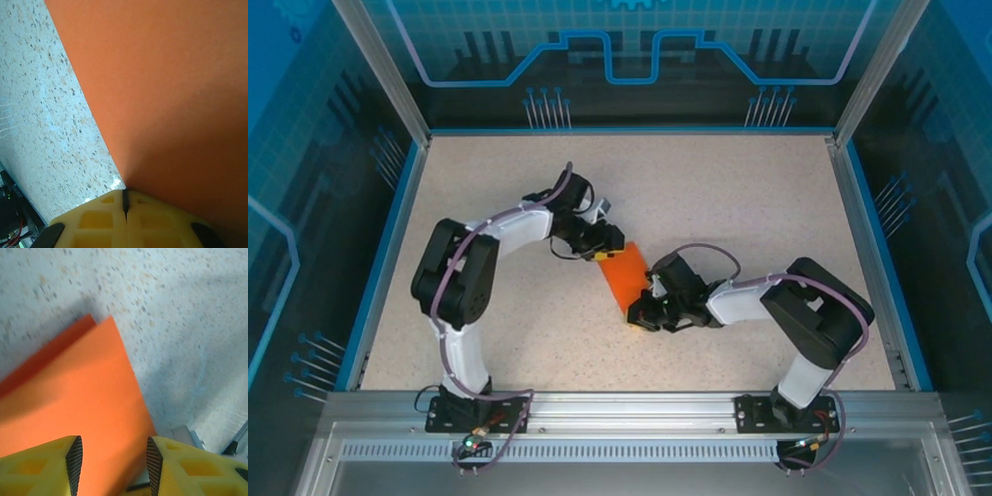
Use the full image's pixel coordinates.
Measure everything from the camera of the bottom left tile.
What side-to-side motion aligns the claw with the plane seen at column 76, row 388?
Something like 2.6 centimetres left.
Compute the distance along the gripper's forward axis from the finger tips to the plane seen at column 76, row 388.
4.7 centimetres or so.
